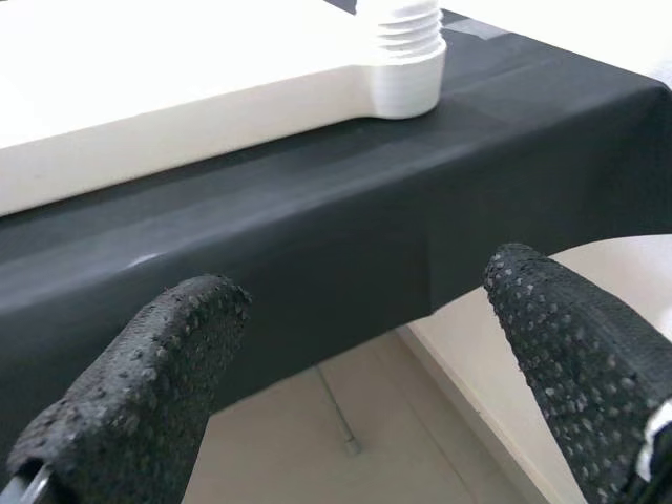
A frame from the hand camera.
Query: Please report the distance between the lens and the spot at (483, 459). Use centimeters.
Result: Roughly 77.7cm.
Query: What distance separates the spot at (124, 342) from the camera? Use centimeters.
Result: 6.7cm from the camera.
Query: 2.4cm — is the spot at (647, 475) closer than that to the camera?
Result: No.
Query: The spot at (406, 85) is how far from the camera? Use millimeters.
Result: That's 242mm.
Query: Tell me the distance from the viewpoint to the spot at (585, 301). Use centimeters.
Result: About 7.1cm.
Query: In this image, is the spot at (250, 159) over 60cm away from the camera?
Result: No.
